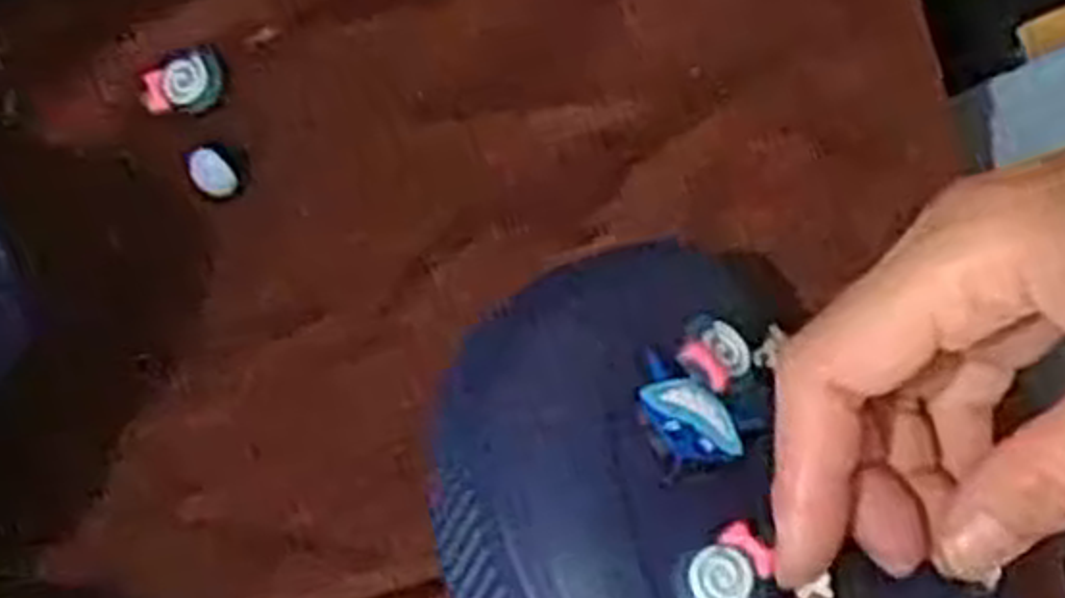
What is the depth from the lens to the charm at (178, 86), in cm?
44.5
